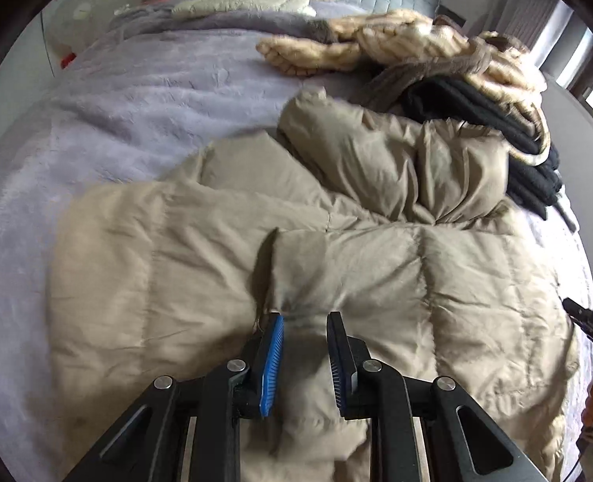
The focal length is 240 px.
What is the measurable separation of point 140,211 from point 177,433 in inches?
4.76

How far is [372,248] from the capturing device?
13.6cm

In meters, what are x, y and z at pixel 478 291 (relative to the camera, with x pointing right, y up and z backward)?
(0.123, -0.032, -0.128)

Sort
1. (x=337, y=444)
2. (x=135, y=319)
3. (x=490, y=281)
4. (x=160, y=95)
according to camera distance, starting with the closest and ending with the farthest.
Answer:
(x=337, y=444) < (x=135, y=319) < (x=490, y=281) < (x=160, y=95)

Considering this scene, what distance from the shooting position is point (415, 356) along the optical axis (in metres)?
0.105

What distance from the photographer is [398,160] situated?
169 mm

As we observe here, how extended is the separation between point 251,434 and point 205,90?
0.381 metres

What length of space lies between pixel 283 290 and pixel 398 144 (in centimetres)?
14.8

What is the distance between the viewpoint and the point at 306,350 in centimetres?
10.7

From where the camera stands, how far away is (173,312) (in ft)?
0.368

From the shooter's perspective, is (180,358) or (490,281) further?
(490,281)

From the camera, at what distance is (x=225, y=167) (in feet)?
0.532

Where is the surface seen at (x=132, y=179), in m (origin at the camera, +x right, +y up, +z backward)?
(-0.166, 0.065, -0.200)

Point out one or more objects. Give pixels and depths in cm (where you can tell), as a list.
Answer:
- beige quilted puffer jacket [263,244]: 13.6 cm
- pale lilac plush bedspread [118,107]

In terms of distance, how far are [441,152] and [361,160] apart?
80mm

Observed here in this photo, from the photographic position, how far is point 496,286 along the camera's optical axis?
13.4 centimetres

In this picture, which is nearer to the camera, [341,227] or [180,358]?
[180,358]

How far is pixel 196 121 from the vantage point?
0.246m
